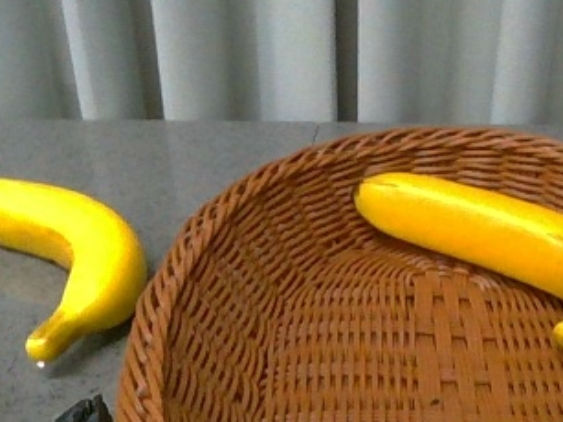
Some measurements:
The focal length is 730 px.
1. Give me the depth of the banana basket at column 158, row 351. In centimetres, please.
Somewhere near 26.2 centimetres.
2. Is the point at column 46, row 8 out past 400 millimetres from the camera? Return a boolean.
true
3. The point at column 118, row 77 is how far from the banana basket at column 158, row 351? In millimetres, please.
I get 439 millimetres.
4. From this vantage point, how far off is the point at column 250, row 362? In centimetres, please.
Close to 32.5 centimetres.
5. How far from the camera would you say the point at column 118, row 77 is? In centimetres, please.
Roughly 65.6 centimetres.
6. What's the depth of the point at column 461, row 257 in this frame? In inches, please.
I'd say 15.1 inches.
